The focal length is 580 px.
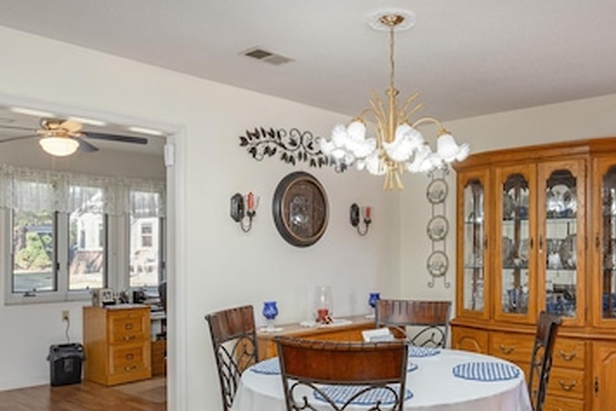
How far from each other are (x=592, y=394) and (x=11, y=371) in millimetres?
5509

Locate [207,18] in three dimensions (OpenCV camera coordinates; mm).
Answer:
(-479, -921, 3101)

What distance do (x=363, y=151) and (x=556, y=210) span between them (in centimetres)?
198

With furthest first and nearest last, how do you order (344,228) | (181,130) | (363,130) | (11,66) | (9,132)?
(9,132) > (344,228) > (181,130) > (11,66) > (363,130)

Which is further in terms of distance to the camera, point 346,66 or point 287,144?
point 287,144

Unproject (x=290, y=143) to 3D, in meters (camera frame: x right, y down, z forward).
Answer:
(-0.11, -0.48, 4.68)

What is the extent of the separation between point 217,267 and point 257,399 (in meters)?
1.80

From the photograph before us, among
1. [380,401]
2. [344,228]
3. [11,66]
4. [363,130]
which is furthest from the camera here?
[344,228]

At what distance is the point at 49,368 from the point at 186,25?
461 centimetres

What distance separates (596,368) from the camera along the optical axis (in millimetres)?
3571

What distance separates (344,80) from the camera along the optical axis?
4030 millimetres

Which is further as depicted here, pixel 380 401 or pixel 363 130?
pixel 363 130

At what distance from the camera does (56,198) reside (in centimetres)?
664

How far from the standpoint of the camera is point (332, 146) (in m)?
2.88

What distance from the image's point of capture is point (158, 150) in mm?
7082

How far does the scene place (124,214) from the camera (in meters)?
7.13

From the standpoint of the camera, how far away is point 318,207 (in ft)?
15.9

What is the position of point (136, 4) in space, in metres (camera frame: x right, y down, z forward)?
(-0.78, -0.93, 2.98)

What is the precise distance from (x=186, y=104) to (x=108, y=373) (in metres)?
3.37

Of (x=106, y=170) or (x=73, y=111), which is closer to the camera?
(x=73, y=111)

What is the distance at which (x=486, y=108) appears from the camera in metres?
4.65

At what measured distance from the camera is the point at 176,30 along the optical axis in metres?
3.29

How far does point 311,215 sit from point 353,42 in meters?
1.78
